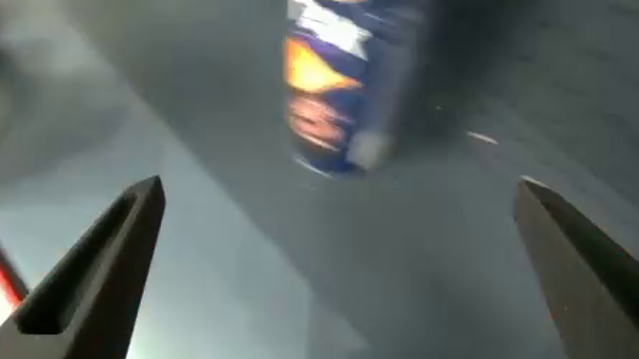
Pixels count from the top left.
Operator: Give me the range from the camera to the standing can @ (339, 56).
1. 10.2 centimetres 2. 15.6 centimetres 3. 36.3 centimetres 4. 23.8 centimetres
Robot: 4
Operator: How far does pixel (111, 141) lie from the point of view of this shot?
1. 34.2 centimetres 2. 21.3 centimetres
Robot: 1
Operator: How far from the camera would you say pixel (444, 270) is?
1. 10.4 centimetres 2. 31.2 centimetres 3. 18.0 centimetres 4. 6.0 centimetres
Robot: 2
Operator: What's the camera's distance to pixel (7, 170)?
1. 8.2 centimetres 2. 16.3 centimetres 3. 32.4 centimetres
Robot: 3
